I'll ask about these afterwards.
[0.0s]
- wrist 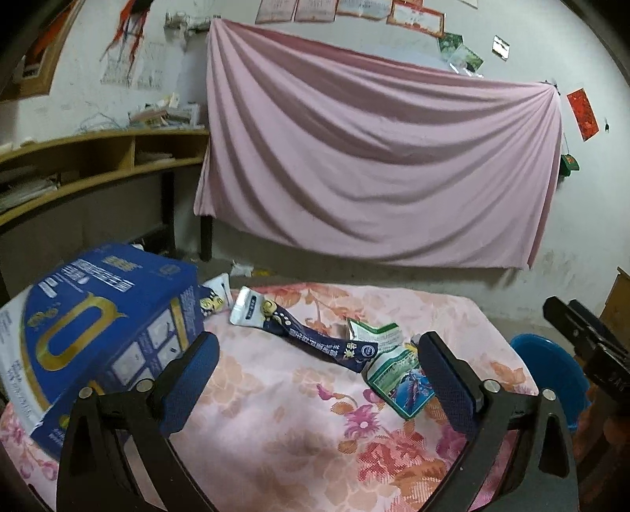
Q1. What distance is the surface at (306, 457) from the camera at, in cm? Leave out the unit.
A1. 12.5

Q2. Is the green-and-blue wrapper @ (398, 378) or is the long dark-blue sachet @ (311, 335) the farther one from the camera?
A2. long dark-blue sachet

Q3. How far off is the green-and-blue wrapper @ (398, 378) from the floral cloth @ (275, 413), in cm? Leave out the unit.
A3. 10.7

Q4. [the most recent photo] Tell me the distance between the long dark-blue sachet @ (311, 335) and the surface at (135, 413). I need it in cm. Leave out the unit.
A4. 18.8

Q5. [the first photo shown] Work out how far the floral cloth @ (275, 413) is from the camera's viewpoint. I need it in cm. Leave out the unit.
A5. 15.3

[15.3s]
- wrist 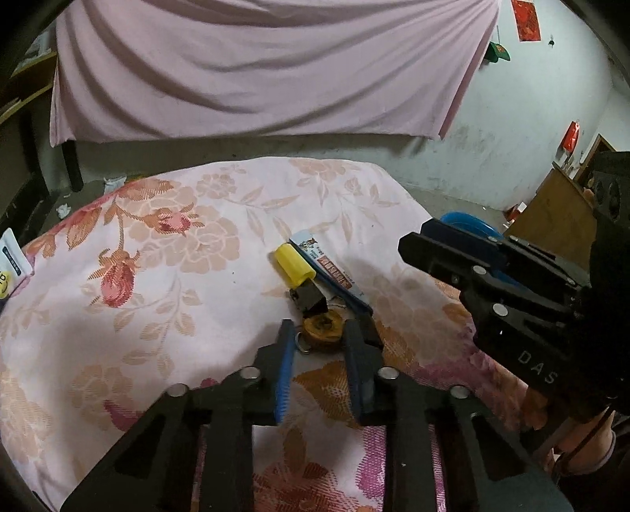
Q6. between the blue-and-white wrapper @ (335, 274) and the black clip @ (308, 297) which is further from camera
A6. blue-and-white wrapper

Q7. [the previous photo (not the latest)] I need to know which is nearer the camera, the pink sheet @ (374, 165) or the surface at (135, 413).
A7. surface at (135, 413)

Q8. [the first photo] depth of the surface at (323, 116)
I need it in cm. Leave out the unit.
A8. 88.0

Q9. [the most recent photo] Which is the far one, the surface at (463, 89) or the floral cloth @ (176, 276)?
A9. surface at (463, 89)

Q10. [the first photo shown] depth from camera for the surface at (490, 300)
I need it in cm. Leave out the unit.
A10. 118.8

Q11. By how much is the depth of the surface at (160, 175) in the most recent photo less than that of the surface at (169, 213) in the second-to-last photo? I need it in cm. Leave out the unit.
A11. 103.8

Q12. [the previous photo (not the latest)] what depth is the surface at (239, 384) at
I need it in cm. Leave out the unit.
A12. 17.0

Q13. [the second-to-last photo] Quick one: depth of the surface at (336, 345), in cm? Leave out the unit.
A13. 21.2

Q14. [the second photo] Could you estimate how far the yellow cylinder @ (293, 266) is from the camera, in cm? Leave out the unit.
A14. 15.6

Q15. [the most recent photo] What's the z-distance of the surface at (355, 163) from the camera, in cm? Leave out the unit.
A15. 26.0

